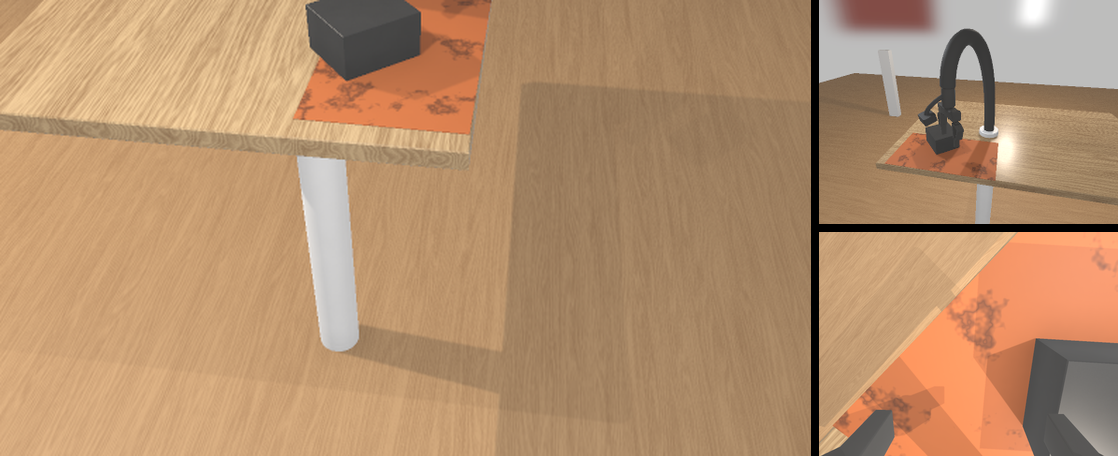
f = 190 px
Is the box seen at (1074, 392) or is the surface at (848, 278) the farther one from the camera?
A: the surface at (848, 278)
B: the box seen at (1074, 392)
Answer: A
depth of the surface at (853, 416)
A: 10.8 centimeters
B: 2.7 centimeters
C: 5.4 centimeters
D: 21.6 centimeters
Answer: D
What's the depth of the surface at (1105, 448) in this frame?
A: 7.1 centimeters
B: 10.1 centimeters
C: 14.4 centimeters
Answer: C
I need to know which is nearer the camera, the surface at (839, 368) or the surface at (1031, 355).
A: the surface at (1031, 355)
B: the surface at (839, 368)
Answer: A
